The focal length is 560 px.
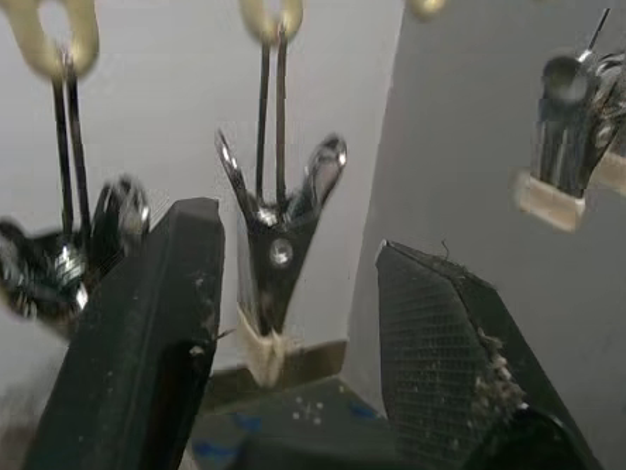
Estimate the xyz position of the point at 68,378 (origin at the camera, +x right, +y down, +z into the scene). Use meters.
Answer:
(-0.028, 0.016, 0.061)

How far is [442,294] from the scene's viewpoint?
0.283 ft

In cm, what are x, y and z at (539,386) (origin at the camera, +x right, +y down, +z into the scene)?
(2.7, 1.8, 7.0)

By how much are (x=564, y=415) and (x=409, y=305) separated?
30 millimetres

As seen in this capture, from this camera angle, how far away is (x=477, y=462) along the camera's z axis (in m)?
0.07

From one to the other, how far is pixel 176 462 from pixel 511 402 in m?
0.04

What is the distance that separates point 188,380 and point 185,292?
0.44 inches

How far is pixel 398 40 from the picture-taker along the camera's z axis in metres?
0.94

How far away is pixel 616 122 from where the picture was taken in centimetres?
17.9

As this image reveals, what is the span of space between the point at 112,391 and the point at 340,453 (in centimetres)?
2.6

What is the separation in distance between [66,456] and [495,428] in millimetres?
49

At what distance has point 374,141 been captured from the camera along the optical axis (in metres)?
1.00

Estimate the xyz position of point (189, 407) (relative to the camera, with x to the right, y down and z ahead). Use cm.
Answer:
(-1.6, 2.2, 7.0)

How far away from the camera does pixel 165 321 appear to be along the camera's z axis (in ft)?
0.22

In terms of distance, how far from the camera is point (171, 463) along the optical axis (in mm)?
69

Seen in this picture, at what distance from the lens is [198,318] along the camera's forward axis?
7.1 centimetres

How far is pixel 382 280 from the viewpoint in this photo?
4.12 inches
